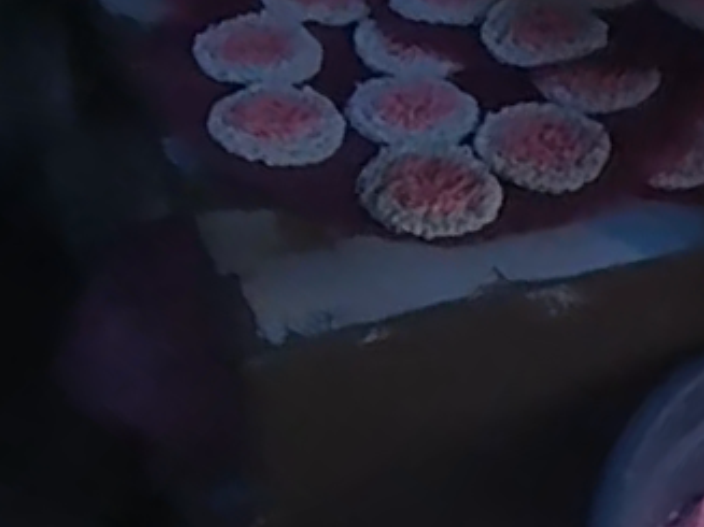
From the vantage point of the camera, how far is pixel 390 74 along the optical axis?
30.76 inches

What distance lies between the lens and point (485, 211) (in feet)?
2.196

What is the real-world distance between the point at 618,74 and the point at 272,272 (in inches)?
11.11

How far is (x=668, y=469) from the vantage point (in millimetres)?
681

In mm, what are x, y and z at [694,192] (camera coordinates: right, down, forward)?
(197, -41, 685)

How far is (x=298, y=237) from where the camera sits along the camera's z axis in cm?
65.5

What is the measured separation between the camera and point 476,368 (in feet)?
2.096

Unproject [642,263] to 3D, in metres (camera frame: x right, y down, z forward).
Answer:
(0.159, 0.000, 0.654)

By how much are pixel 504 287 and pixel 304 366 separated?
11.3 cm

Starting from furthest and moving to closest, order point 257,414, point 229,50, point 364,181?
point 229,50, point 364,181, point 257,414

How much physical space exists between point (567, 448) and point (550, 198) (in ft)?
0.457

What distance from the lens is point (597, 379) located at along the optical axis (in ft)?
2.134

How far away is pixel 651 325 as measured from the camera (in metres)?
0.651

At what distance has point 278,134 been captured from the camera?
712 millimetres

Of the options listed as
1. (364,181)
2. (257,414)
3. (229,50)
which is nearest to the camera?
(257,414)

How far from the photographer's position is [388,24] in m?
0.817

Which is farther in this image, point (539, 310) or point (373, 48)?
point (373, 48)

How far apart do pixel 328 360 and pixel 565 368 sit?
133mm

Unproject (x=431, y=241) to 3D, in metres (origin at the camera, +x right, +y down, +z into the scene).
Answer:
(0.044, -0.012, 0.656)

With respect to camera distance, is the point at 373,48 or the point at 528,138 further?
the point at 373,48

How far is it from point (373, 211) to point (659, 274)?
0.528ft

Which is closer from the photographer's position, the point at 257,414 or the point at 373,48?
the point at 257,414

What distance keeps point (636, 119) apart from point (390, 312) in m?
0.228
